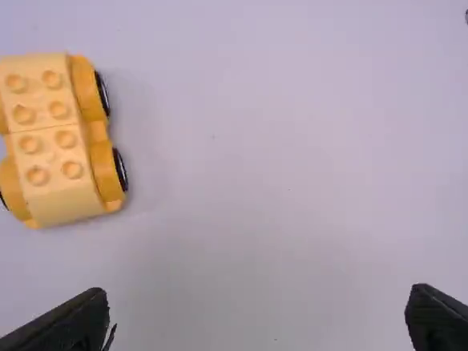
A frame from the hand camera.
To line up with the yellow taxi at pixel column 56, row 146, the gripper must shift left.
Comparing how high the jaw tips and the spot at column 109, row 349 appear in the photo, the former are higher.
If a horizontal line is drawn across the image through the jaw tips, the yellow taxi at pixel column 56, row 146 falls above it.
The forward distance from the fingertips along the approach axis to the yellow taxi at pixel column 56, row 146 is 8.0 cm.
